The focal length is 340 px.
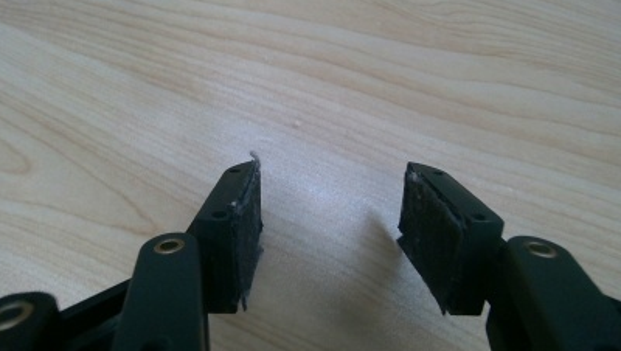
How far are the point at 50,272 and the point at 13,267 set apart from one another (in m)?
0.011

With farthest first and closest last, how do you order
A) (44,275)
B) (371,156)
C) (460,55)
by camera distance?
(460,55)
(371,156)
(44,275)

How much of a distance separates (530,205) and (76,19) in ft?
0.633

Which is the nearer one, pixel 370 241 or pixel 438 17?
pixel 370 241

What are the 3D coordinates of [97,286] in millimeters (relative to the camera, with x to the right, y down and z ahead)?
(-62, 32, 96)

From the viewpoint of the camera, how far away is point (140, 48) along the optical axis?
134 millimetres

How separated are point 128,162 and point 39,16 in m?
0.080

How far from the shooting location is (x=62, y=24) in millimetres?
135

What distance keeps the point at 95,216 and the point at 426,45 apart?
147mm

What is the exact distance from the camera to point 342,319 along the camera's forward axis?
0.101 meters

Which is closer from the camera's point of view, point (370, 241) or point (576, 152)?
point (370, 241)

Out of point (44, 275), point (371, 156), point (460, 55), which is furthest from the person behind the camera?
point (460, 55)

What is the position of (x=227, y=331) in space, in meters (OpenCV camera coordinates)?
(-0.024, 0.045, 0.096)

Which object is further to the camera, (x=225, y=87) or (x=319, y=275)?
(x=225, y=87)

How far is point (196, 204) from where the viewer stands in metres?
0.110

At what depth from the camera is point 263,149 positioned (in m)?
0.121

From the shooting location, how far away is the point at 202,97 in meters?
0.128

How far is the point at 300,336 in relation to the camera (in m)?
0.097

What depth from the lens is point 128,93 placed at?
12.5cm

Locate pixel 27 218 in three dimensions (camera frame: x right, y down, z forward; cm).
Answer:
(-8.8, 1.3, 10.2)

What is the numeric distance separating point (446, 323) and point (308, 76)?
10.1 centimetres

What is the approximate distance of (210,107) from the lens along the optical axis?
12.6 centimetres

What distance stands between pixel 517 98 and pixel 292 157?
102 millimetres
